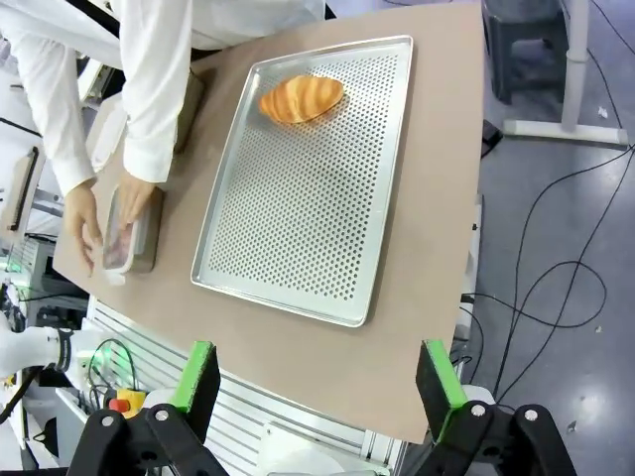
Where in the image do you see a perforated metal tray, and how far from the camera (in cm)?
[299,198], 49.1 cm

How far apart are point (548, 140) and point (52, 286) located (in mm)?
2363

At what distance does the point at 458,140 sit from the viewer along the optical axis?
394mm

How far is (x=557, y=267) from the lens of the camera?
3.303ft

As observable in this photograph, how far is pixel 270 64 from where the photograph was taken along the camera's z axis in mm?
589

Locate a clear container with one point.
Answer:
(132, 233)

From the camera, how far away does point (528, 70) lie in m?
1.074

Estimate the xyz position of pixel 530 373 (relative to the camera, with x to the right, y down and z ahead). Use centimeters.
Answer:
(68.4, 41.7, 97.3)

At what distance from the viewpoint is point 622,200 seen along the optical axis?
921 millimetres

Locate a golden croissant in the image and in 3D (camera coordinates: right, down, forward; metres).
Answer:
(301,98), at (-0.025, -0.206, 0.479)

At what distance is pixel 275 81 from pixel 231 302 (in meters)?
0.375

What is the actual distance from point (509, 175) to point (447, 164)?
93.9 centimetres

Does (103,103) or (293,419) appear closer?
(293,419)

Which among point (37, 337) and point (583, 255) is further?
point (583, 255)

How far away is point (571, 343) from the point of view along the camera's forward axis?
92.8 centimetres

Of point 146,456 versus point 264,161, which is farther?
point 264,161

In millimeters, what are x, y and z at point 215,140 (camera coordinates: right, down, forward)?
(-188, -190, 621)

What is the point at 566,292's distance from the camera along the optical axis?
3.195ft

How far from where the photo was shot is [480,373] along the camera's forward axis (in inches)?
41.77

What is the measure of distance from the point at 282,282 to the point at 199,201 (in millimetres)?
237
